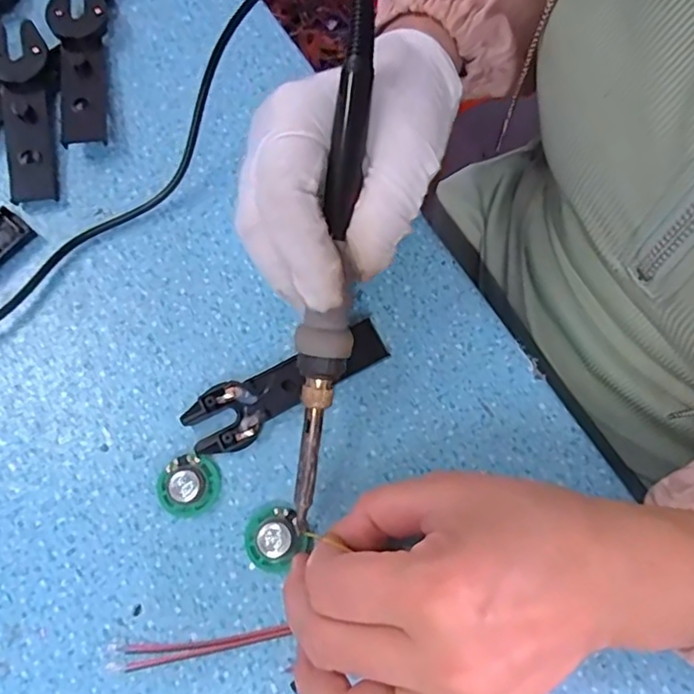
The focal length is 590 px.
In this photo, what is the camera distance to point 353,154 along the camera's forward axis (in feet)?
0.737

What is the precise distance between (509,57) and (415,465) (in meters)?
0.190

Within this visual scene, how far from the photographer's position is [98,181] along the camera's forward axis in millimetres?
294

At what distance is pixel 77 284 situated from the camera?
0.922 ft

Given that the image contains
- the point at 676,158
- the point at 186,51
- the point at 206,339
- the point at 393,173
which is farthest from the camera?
the point at 186,51

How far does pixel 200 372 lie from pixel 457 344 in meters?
0.119

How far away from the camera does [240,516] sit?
0.256 meters

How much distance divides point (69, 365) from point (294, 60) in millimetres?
191

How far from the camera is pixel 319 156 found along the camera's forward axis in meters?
0.217

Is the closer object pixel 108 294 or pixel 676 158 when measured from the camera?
pixel 676 158

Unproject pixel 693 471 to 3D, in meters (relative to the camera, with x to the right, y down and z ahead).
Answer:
(0.142, 0.051, 0.239)

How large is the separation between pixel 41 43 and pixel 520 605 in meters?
0.330

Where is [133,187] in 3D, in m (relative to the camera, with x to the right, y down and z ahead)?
(-0.106, -0.079, 0.292)

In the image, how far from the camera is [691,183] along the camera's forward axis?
0.581 ft

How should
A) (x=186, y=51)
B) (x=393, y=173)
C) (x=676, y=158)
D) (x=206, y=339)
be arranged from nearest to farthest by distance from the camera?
(x=676, y=158) → (x=393, y=173) → (x=206, y=339) → (x=186, y=51)

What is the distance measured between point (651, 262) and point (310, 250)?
0.121 metres

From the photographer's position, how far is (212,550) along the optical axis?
0.253m

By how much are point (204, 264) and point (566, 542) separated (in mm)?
196

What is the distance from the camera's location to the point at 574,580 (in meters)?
0.192

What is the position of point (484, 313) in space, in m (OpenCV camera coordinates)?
(0.065, -0.016, 0.274)

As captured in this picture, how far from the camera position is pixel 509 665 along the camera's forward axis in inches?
7.24

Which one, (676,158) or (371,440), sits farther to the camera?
(371,440)

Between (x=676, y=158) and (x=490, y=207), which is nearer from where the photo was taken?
(x=676, y=158)
